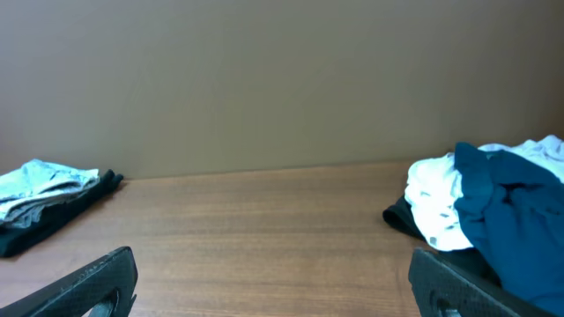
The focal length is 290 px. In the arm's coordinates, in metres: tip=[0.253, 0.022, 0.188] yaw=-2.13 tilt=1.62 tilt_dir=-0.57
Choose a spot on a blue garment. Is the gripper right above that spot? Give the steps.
Blue garment: at (509, 207)
Where the gripper would land: below the picture
Gap right in the picture ≈ 0.267 m
Gap up in the picture ≈ 0.231 m
Picture right, in the arm's axes = (cos(yaw), sin(yaw)) = (cos(-2.13), sin(-2.13)) = (-0.531, -0.848)
Picture up, in the arm's axes = (-sin(yaw), cos(yaw)) = (0.848, -0.531)
Move = gap right × picture right + gap up × picture up = 0.267 × (-0.531, -0.848) + 0.231 × (0.848, -0.531) = (0.054, -0.349) m
New position = tip + move = (0.253, 0.022) + (0.054, -0.349) = (0.307, -0.327) m
Length of the move = √(0.054² + (-0.349)²) = 0.353 m
Lined up (within 0.02 m)? 0.353 ≥ 0.02, so no
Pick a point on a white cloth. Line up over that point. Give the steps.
White cloth: at (434, 189)
Where the gripper would land: below the picture
Gap right in the picture ≈ 0.221 m
Gap up in the picture ≈ 0.325 m
Picture right, in the arm's axes = (cos(yaw), sin(yaw)) = (cos(-2.13), sin(-2.13)) = (-0.531, -0.848)
Picture up, in the arm's axes = (-sin(yaw), cos(yaw)) = (0.848, -0.531)
Move = gap right × picture right + gap up × picture up = 0.221 × (-0.531, -0.848) + 0.325 × (0.848, -0.531) = (0.158, -0.360) m
New position = tip + move = (0.253, 0.022) + (0.158, -0.360) = (0.411, -0.338) m
Length of the move = √(0.158² + (-0.360)²) = 0.393 m
Already lined up (within 0.02 m)? 0.393 ≥ 0.02, so no
